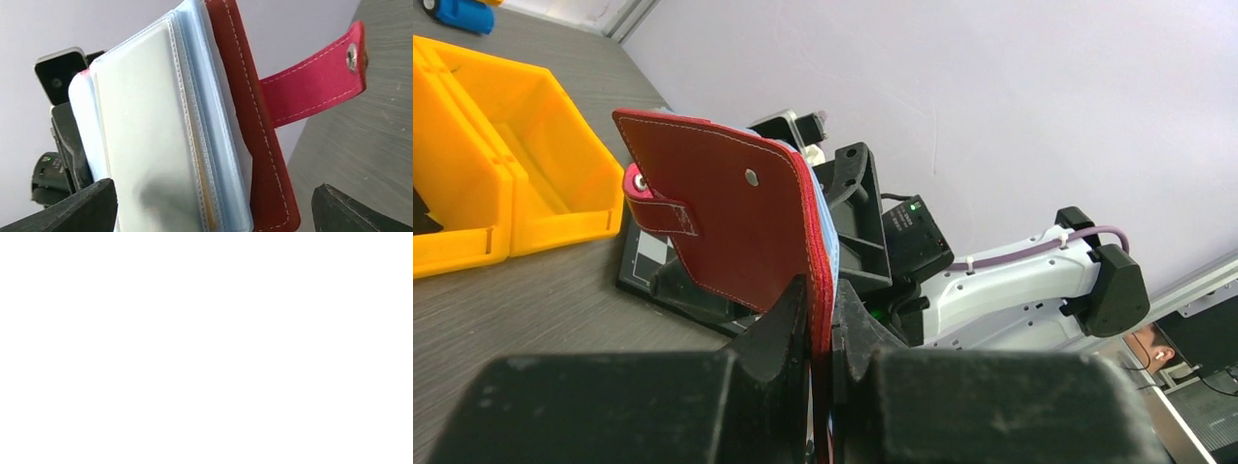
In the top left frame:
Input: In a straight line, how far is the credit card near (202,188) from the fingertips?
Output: 0.5 inches
